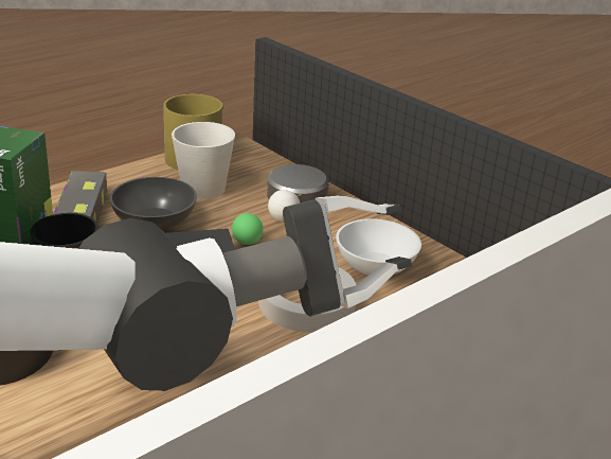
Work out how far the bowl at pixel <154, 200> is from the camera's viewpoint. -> 1121 mm
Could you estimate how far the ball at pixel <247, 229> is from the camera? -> 1032 mm
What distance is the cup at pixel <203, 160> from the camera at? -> 1116 mm
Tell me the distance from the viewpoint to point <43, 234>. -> 881 mm
